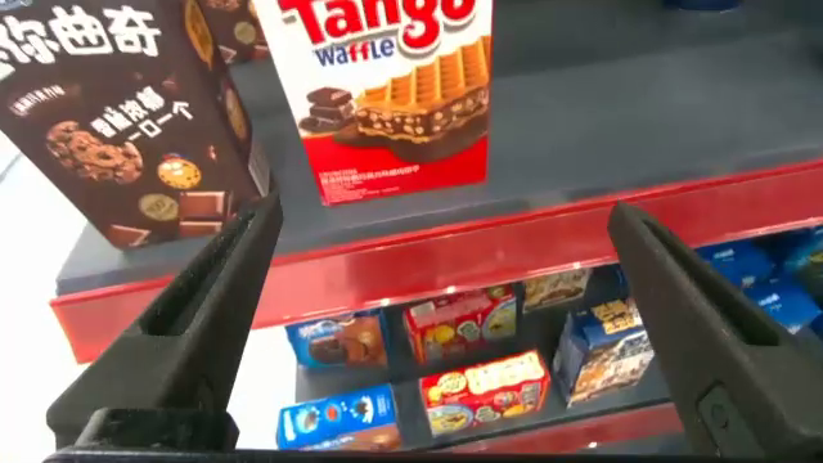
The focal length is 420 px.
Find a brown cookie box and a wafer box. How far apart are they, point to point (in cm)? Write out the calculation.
Brown cookie box: at (235, 19), depth: about 34.2 cm
Wafer box: at (383, 62), depth: about 17.6 cm
Offset across the image: about 16.9 cm
Depth offset = 34.2 - 17.6 = 16.6 cm
Total distance = sqrt(offset across the image^2 + depth offset^2) = sqrt(16.9^2 + 16.6^2) = 23.7 cm
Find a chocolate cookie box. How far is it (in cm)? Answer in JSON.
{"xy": [124, 117], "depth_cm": 17.1}
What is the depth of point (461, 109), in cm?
19.8
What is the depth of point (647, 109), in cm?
26.6
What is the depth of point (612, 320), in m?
0.42
